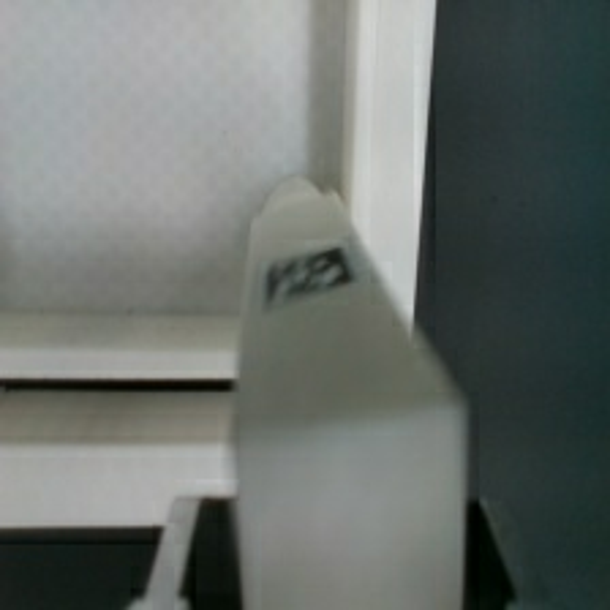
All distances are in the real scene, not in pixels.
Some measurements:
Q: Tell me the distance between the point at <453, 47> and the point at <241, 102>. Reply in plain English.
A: ~3.6 in
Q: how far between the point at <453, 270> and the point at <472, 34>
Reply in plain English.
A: Approximately 2.3 in.
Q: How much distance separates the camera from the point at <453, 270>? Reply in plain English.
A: The depth is 8.0 in.
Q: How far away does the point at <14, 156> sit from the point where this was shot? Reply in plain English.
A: 6.8 in from the camera.
